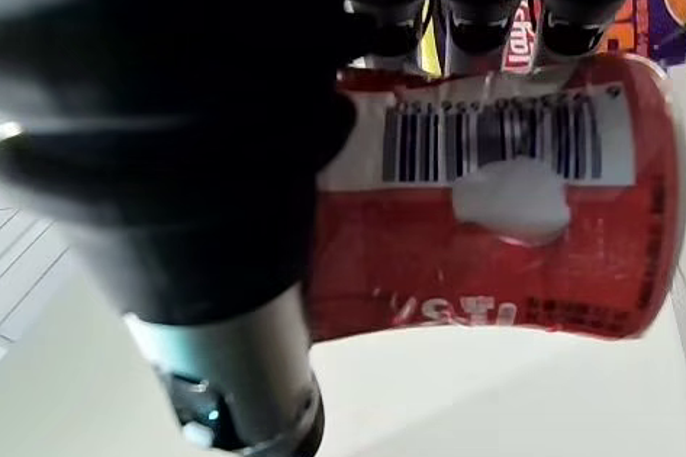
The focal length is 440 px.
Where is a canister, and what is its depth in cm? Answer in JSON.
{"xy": [508, 212], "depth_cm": 9.1}
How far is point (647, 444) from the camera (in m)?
0.499
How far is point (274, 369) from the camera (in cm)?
7.7
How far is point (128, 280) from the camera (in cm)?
6.3
